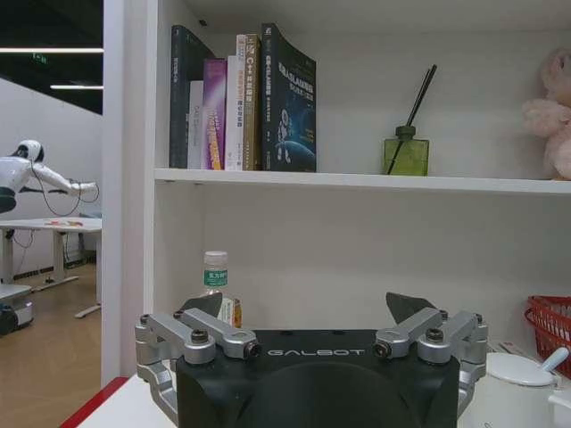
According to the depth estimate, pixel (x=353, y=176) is 46 centimetres from the camera.
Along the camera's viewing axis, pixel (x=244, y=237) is 82 centimetres out.
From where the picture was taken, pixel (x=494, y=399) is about 44 centimetres away.
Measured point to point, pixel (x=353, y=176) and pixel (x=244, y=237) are 42 centimetres apart.
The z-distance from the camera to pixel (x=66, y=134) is 468 centimetres.
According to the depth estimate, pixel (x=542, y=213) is 74 centimetres from the camera.
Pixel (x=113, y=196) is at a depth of 85 centimetres.
